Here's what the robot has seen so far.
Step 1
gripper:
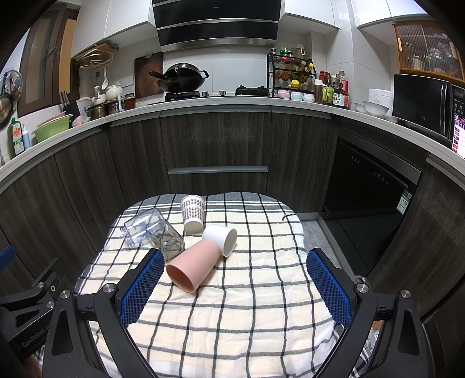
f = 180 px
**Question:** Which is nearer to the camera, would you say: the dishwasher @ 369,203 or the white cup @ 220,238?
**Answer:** the white cup

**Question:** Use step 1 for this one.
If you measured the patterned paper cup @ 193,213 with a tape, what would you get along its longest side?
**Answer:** 4.4 inches

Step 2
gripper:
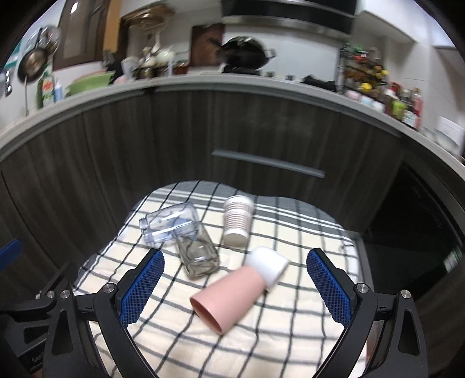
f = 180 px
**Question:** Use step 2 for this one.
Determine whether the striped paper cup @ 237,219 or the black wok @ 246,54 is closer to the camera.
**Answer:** the striped paper cup

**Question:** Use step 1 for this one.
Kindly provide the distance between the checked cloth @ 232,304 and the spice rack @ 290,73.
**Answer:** 56.3 inches

